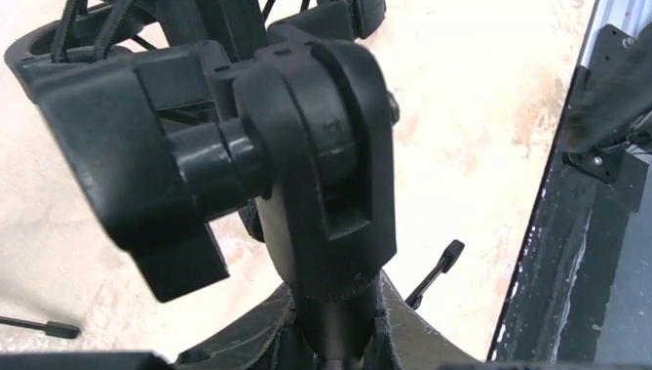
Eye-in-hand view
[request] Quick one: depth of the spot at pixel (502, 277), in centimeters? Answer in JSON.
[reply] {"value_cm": 41}
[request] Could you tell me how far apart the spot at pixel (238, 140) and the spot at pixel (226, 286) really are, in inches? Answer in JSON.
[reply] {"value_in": 12}
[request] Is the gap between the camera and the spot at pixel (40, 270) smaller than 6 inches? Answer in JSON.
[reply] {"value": false}
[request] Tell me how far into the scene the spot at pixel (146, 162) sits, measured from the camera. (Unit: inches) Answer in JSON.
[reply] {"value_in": 3}
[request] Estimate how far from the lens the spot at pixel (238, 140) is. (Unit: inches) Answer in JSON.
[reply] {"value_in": 3}
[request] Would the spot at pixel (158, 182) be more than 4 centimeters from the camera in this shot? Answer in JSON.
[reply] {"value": true}
